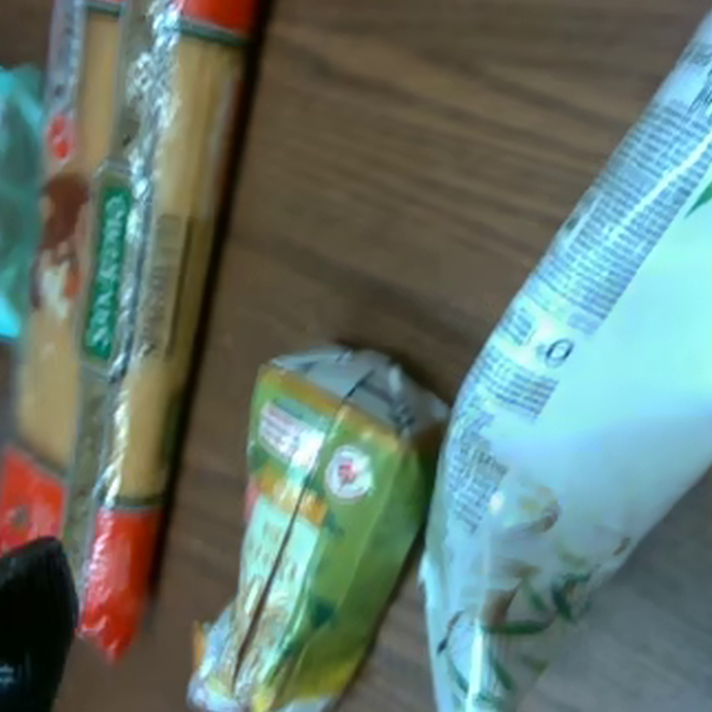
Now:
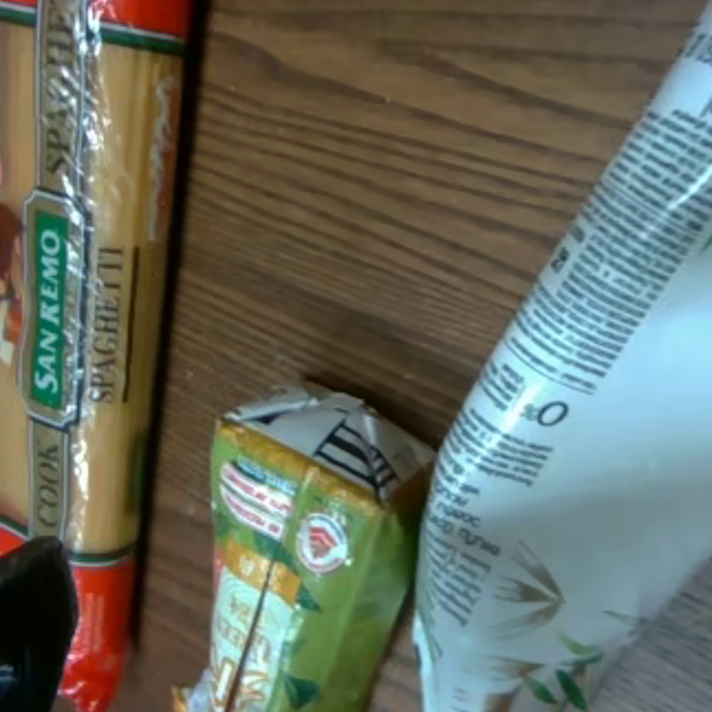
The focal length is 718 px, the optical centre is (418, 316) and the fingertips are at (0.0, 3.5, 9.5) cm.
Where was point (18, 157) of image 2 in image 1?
[92, 132]
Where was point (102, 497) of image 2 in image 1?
[139, 445]
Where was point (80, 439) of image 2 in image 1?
[125, 389]
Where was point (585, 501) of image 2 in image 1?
[583, 428]
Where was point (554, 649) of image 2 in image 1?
[550, 556]
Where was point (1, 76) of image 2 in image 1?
[84, 59]
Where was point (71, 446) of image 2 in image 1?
[117, 396]
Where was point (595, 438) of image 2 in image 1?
[595, 374]
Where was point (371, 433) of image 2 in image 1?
[396, 383]
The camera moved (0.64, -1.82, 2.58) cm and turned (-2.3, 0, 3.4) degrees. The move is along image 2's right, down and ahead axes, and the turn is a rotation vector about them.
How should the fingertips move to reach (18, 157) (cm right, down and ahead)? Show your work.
Same point in image 1: (92, 132)
Lens distortion: small
Without the rotation = (92, 132) rotated by (2.3, 0, -3.4) degrees = (77, 121)
Parallax in x = 77 - 18 = 59 px
Pixels from centre = 77 - 418 = -341 px
Depth = (focal length * move right - pixels from centre * move ahead) / parallax = (718 * 0.64 - (-341) * 2.58) / 59 = (459.52 - (-879.78)) / 59 = 1339.3 / 59 = 22.7 cm
Right of the camera ~ -12.8 cm
Down from the camera ~ -5.1 cm
From the fingertips = (right, down, depth) - fingertips = (-12.8, -5.1, 22.7) - (0.0, 3.5, 9.5) = (-12.8, -8.6, 13.2) cm
Would closing now pinch that exact spot? no
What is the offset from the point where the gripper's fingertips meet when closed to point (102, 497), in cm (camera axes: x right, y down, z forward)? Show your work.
Same point in image 1: (139, 445)
Lens distortion: small
Without the rotation = (139, 445) rotated by (2.3, 0, -3.4) degrees = (148, 432)
Parallax in y = 432 - 497 = -65 px
Pixels from centre = 432 - 316 = 116 px
Depth = (focal length * move down - pixels from centre * move ahead) / parallax = (718 * (-1.82) - 116 * 2.58) / (-65) = (-1306.76 - 299.28) / (-65) = -1606.04 / (-65) = 24.7 cm
Right of the camera = (x - centre x) * depth / focal length = (102 - 418) * 24.7 / 718 = -10.9 cm
Down from the camera = (y - centre y) * depth / focal length = (497 - 316) * 24.7 / 718 = 6.2 cm
From the fingertips = (right, down, depth) - fingertips = (-10.9, 6.2, 24.7) - (0.0, 3.5, 9.5) = (-10.9, 2.7, 15.2) cm
Would closing now pinch that exact spot? no
